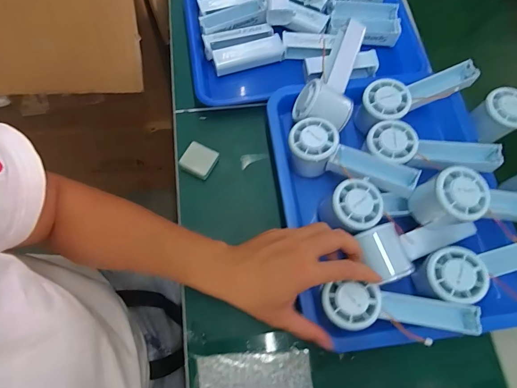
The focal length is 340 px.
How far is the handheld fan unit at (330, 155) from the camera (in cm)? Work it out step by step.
Endpoints: (288, 144), (420, 172)
Physical span ~ 16.5 cm
Span in pixels = sqrt((420 - 288)**2 + (172 - 144)**2) = 135 px
Depth = focal length * physical span / span in pixels = 340 * 16.5 / 135 = 41.6 cm
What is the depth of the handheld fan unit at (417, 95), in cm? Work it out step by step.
Endpoints: (356, 121), (479, 70)
Physical span ~ 17.4 cm
Span in pixels = sqrt((479 - 356)**2 + (121 - 70)**2) = 133 px
Depth = focal length * physical span / span in pixels = 340 * 17.4 / 133 = 44.5 cm
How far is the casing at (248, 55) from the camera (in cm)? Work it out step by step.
Endpoints: (213, 64), (283, 45)
Physical span ~ 10.6 cm
Span in pixels = sqrt((283 - 213)**2 + (64 - 45)**2) = 73 px
Depth = focal length * physical span / span in pixels = 340 * 10.6 / 73 = 49.4 cm
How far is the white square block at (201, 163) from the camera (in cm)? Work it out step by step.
Endpoints: (183, 152), (213, 169)
Physical span ~ 4.5 cm
Span in pixels = sqrt((213 - 183)**2 + (169 - 152)**2) = 34 px
Depth = focal length * physical span / span in pixels = 340 * 4.5 / 34 = 45.0 cm
